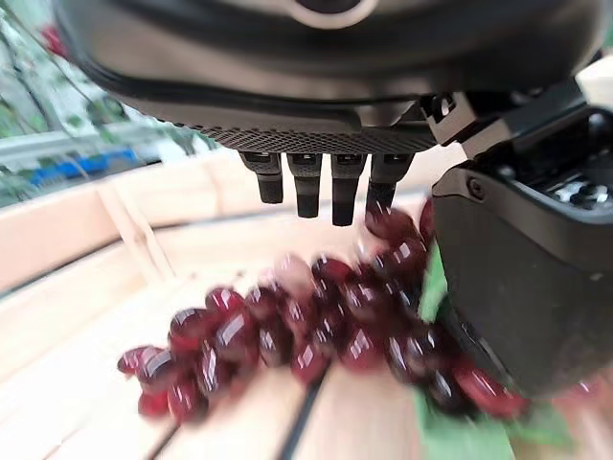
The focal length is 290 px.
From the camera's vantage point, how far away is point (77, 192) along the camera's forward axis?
0.309 metres

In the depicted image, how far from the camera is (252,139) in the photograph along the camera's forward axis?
0.080m

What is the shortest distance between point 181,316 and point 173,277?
206 millimetres

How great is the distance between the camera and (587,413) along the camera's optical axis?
0.115 meters

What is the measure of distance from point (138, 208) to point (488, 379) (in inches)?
15.01

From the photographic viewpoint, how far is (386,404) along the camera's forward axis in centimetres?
14.4

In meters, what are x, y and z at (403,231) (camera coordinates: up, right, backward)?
(0.005, 0.043, -0.156)

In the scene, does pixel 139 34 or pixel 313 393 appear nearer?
pixel 139 34

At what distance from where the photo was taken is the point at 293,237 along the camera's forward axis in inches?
11.87

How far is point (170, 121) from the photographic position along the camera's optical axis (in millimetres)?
66

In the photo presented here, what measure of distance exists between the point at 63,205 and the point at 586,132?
39.5 centimetres

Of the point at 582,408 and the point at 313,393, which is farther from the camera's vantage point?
the point at 313,393

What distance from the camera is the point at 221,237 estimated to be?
33.5cm

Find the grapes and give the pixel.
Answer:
[286,326]

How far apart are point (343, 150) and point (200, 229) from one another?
0.954 ft

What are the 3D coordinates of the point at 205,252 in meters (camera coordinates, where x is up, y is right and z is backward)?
(-0.015, -0.141, -0.350)

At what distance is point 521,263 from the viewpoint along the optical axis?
6.2 centimetres

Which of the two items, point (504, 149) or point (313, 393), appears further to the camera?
point (313, 393)
